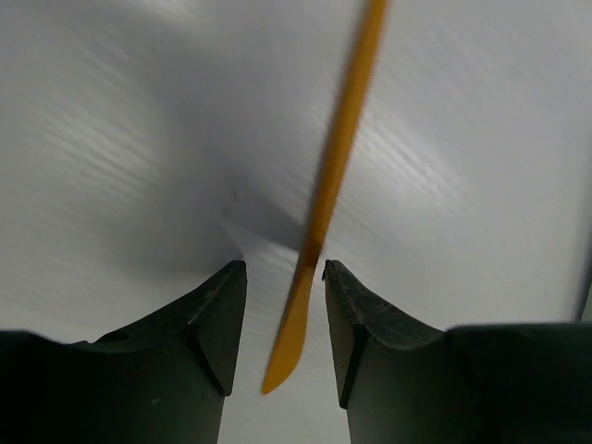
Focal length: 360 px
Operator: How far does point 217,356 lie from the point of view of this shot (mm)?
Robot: That's 96 mm.
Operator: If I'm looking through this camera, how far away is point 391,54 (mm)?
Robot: 125 mm from the camera.
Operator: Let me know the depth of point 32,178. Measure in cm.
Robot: About 11.8 cm from the camera.
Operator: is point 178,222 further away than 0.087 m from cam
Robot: Yes
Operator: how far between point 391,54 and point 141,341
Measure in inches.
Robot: Around 4.6 in, point to point.
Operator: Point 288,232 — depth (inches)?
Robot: It's about 5.8 in away.
